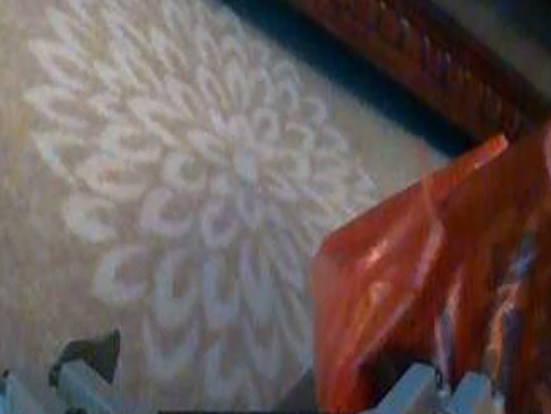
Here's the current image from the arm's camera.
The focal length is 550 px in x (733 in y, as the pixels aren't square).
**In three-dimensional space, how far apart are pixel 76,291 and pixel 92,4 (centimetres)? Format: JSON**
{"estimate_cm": 25.6}

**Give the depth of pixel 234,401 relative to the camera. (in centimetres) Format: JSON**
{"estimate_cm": 41.3}

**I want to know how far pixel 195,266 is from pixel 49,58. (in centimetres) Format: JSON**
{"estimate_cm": 18.4}

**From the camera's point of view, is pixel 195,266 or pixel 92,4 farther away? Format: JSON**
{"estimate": "pixel 92,4"}

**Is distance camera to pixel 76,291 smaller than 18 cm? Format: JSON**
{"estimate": false}

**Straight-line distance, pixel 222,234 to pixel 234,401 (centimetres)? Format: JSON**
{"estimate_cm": 11.9}

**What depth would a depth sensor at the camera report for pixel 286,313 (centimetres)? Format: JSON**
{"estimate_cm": 49.6}

